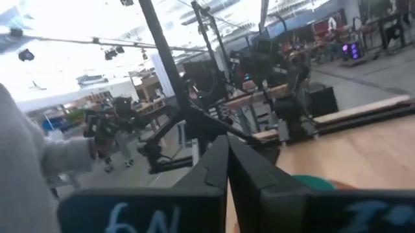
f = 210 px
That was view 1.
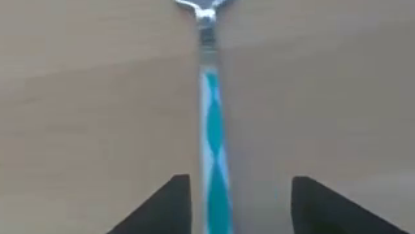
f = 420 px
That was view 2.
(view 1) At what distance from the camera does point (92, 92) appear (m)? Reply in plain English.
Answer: Measured from the camera, point (92, 92) is 4.78 meters away.
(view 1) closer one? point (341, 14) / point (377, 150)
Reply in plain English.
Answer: Between point (341, 14) and point (377, 150), the lens is nearest to point (377, 150).
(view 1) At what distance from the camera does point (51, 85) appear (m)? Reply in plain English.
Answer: The distance between the lens and point (51, 85) is 4.33 meters.
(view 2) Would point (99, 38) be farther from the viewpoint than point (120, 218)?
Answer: Yep
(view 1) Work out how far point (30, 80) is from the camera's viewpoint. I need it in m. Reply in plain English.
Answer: Seen from the camera, point (30, 80) lies at a depth of 4.13 meters.
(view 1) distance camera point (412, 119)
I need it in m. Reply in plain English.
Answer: The depth of point (412, 119) is 0.61 meters.
